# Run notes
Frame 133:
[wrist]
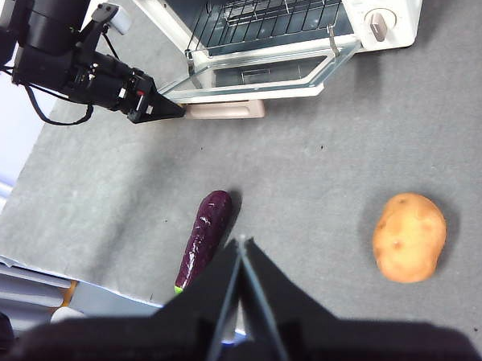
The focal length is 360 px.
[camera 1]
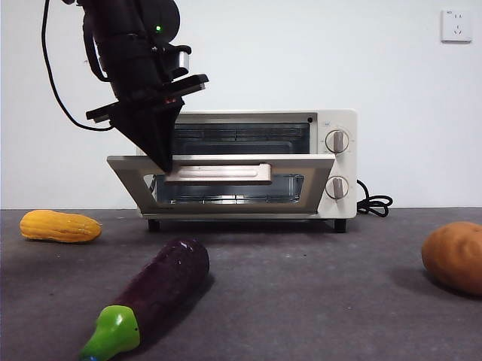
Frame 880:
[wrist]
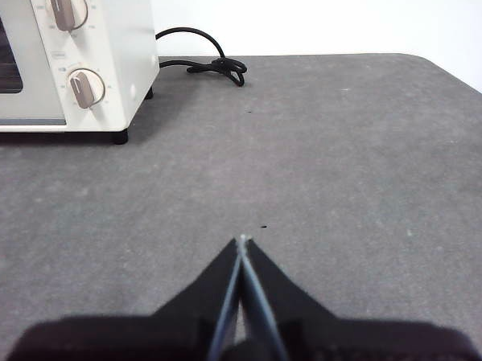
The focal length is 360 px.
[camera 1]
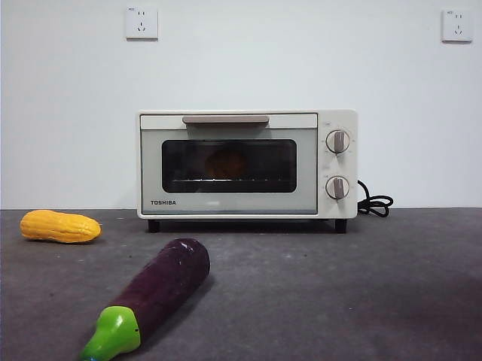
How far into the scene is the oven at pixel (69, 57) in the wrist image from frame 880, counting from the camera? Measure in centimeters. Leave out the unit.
35.4

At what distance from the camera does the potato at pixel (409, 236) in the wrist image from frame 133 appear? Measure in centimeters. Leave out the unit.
34.7

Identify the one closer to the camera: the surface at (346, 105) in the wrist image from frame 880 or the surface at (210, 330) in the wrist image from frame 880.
surface at (210, 330) in the wrist image from frame 880

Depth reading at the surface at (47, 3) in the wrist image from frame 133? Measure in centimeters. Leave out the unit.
38.5

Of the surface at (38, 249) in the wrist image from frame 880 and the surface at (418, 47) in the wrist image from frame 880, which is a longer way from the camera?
surface at (418, 47) in the wrist image from frame 880

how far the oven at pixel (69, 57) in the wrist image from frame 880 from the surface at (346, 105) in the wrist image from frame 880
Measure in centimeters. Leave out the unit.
37.1

